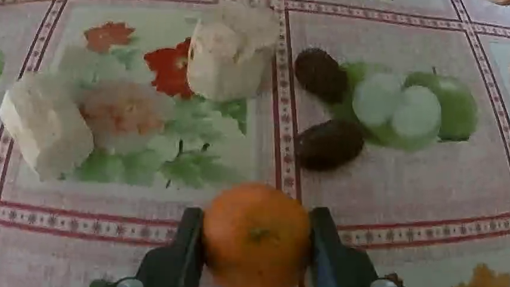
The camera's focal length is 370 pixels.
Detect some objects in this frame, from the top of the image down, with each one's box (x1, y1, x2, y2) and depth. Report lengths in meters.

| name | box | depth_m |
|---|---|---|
| dark brown oval fruit | [294, 48, 348, 104] | 0.152 |
| pale peeled vegetable chunk | [352, 72, 403, 128] | 0.165 |
| pale peeled vegetable chunk | [391, 86, 441, 142] | 0.162 |
| dark brown oval fruit | [296, 119, 364, 171] | 0.136 |

